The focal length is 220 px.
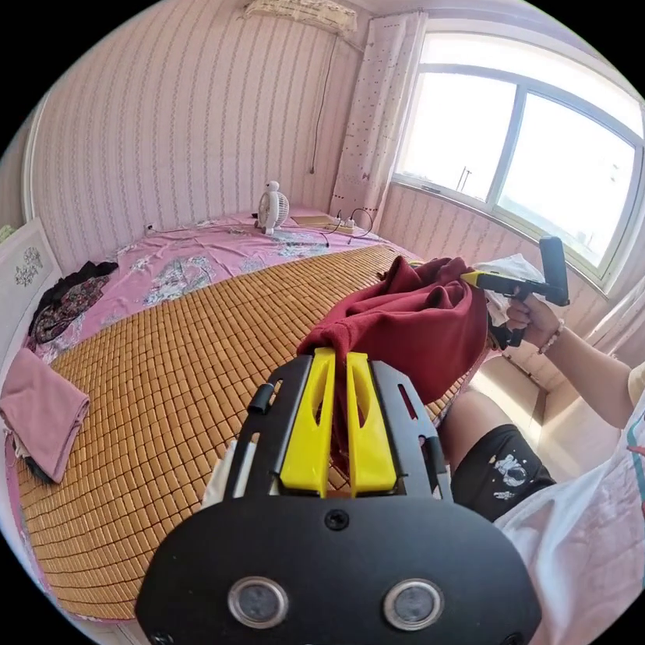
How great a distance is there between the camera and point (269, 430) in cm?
7.2

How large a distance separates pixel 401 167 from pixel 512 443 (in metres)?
2.239

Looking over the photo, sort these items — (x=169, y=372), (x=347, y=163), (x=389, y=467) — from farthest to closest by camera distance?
(x=347, y=163)
(x=169, y=372)
(x=389, y=467)

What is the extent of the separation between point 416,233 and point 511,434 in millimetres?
1765

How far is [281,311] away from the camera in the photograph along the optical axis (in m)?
0.698

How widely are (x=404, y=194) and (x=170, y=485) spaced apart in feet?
7.194

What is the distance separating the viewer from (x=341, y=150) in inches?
73.62

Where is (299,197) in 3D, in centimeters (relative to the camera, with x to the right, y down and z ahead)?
(-24.7, -123.4, 199.4)

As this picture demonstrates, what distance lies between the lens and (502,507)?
187 mm

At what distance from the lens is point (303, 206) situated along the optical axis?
1941 millimetres

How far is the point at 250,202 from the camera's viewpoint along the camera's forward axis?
1.766 metres

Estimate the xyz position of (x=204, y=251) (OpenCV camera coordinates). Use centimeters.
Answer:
(-63.0, -38.6, 106.0)

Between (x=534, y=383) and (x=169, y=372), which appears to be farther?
(x=534, y=383)

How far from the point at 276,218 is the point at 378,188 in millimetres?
1026

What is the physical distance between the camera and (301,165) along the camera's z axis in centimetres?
178.9

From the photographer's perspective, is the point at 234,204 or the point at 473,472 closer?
the point at 473,472

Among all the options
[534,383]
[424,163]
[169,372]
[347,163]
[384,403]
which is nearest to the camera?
[384,403]

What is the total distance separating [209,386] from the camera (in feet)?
1.525

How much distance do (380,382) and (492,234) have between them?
1744 millimetres

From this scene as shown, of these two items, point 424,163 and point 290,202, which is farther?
point 290,202

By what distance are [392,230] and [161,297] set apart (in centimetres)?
183.8

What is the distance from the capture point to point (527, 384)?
1.210 metres

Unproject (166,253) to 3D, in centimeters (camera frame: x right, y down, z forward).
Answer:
(-89.0, -40.8, 105.5)
